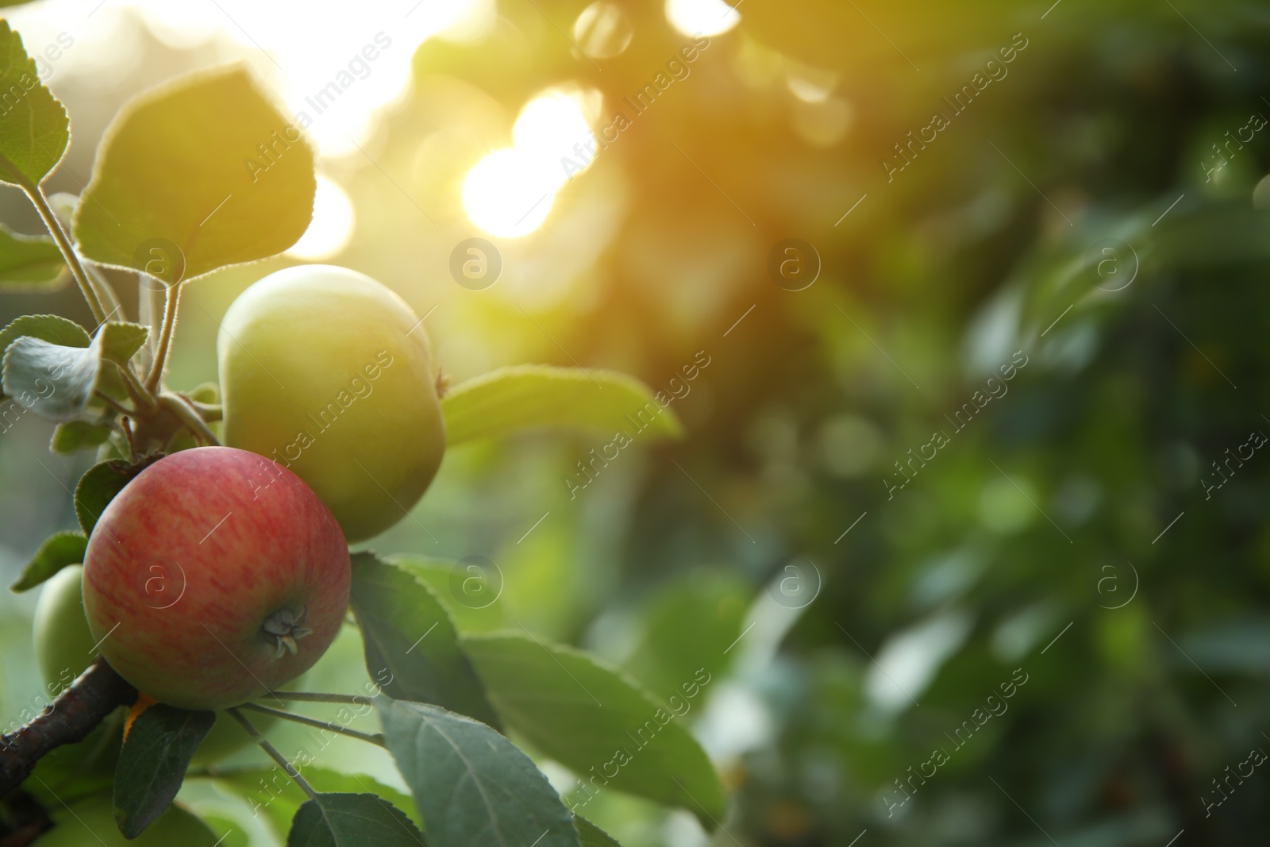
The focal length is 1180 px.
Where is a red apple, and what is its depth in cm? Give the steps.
Position in the image: (213, 579)
Edge pixels: (94, 635), (338, 523)
Apparent size = sqrt((338 - 94)**2 + (635 - 523)**2) = 268 px
Actual size ~ 6.1 cm
Depth = focal length * actual size / apparent size = 1180 * 6.1 / 268 = 26.9 cm
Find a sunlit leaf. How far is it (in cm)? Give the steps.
Position in the image: (597, 721)
Edge pixels: (463, 641), (721, 795)
Apparent size = sqrt((721 - 463)**2 + (795 - 641)**2) = 300 px
Actual size ~ 8.8 cm
Depth = focal length * actual size / apparent size = 1180 * 8.8 / 300 = 34.6 cm
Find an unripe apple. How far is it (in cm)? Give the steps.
Position in the image: (334, 390)
Edge pixels: (266, 279), (406, 512)
Apparent size = sqrt((406 - 266)**2 + (512 - 279)**2) = 272 px
Actual size ~ 6.9 cm
Depth = focal length * actual size / apparent size = 1180 * 6.9 / 272 = 29.9 cm
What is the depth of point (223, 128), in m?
0.247
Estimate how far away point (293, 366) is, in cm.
29.2
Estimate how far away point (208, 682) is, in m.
0.270
